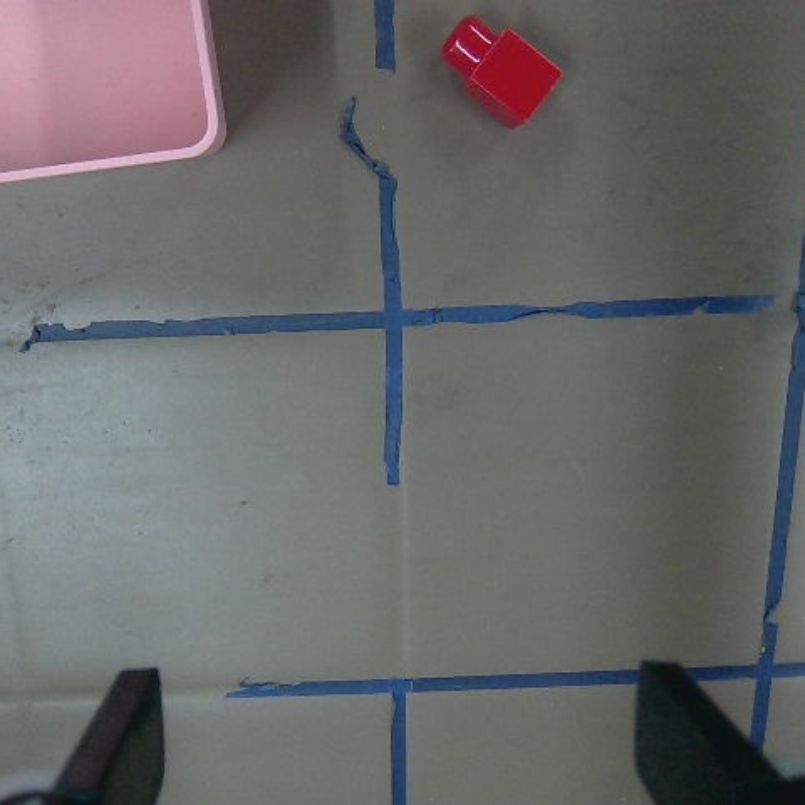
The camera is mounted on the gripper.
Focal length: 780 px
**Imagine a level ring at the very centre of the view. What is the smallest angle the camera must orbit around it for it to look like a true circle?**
~14°

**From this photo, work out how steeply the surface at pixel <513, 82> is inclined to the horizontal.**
~1°

